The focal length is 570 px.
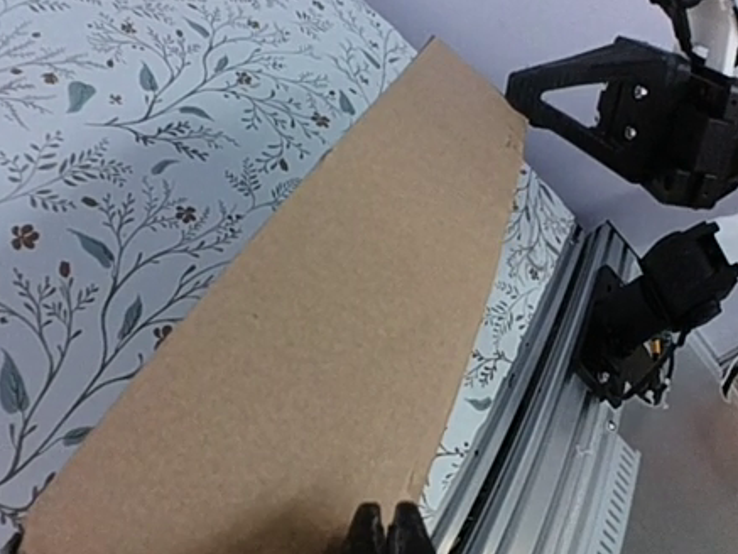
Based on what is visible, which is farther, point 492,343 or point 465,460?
point 492,343

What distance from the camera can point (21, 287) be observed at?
260 mm

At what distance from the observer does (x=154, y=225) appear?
1.083 feet

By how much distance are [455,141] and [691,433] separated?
1.812 ft

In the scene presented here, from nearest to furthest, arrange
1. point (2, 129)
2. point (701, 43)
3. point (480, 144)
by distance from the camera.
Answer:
point (480, 144), point (701, 43), point (2, 129)

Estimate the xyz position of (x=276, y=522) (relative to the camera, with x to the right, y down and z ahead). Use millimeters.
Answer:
(-16, 43, 94)

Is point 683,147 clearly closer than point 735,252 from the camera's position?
Yes

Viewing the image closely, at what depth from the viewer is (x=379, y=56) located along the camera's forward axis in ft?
2.002

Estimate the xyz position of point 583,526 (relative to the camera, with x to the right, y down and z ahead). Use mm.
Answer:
(163, 195, 398)

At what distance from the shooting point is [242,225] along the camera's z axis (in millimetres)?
370

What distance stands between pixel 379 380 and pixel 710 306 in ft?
1.531

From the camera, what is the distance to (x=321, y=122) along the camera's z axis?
0.481 metres

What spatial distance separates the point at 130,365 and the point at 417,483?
21.0 centimetres

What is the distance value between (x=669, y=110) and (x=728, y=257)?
0.293m

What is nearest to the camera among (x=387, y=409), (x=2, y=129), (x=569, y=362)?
(x=387, y=409)

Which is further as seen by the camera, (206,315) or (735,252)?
(735,252)

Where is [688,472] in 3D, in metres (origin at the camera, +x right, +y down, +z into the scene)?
(0.338, 0.215, 0.531)

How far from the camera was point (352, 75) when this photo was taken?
0.555 metres

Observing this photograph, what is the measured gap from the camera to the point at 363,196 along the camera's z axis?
0.516ft

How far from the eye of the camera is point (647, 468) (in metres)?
0.488

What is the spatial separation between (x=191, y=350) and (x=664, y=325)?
1.611ft

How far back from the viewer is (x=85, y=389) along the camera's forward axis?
0.257m

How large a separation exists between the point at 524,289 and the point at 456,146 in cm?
34.6
